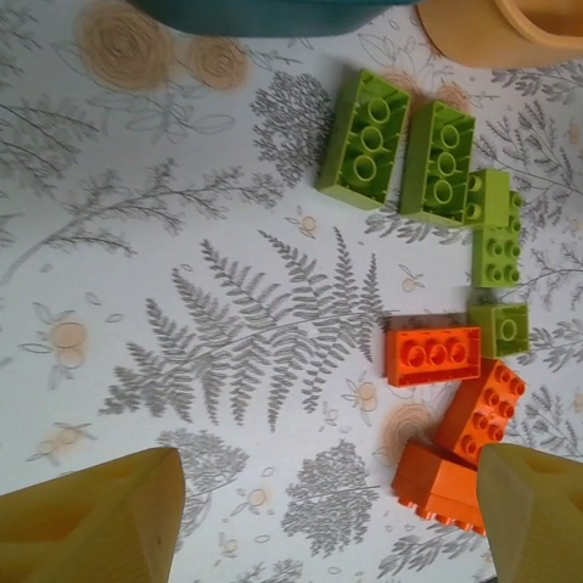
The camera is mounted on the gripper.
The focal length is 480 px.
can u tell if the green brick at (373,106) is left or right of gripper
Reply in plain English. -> Relative to the gripper, the green brick at (373,106) is on the right.
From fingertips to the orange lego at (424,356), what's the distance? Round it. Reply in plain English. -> Distance from the fingertips to the orange lego at (424,356): 19 cm.
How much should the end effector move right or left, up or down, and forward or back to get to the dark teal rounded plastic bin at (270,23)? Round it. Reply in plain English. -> Seen from the gripper's frame, the fingertips reach the dark teal rounded plastic bin at (270,23) by moving 3 cm to the left, 9 cm up and 17 cm forward.
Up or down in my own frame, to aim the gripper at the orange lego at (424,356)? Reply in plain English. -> In the gripper's own frame, pointing straight at the orange lego at (424,356) requires the gripper to move down.
